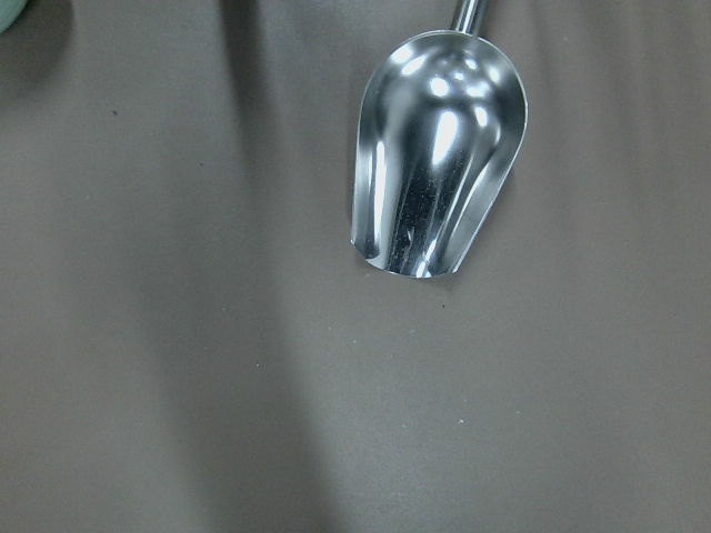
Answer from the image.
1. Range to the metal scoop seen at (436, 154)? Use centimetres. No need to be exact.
around 31 cm
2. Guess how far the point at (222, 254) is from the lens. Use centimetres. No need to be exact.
around 34 cm
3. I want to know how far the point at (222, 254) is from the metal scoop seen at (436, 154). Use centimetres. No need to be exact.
around 15 cm
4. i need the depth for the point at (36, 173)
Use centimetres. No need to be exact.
around 34 cm
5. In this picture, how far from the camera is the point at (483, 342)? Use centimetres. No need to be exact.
around 35 cm
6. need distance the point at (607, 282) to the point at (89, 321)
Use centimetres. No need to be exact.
around 35 cm
